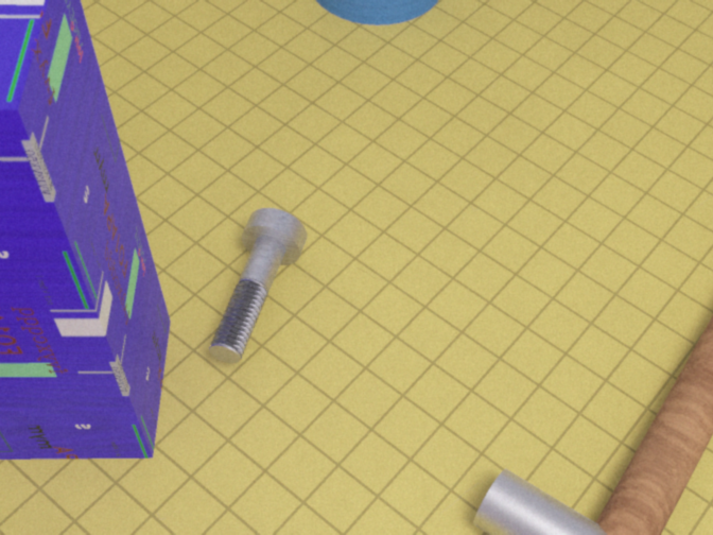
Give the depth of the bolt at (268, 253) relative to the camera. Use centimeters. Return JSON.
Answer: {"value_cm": 47.8}
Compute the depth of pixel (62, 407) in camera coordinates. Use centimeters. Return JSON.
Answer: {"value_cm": 40.0}
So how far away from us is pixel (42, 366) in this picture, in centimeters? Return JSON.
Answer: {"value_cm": 37.4}
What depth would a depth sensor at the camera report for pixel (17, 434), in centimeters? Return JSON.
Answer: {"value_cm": 42.0}
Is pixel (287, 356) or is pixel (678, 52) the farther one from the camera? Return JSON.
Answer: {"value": "pixel (678, 52)"}
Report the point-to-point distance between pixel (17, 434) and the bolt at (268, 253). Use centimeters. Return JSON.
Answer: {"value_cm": 13.9}
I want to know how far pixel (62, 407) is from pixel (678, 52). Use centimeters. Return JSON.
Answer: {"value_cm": 41.5}
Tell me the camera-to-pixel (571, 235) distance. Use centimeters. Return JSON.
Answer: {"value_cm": 51.3}
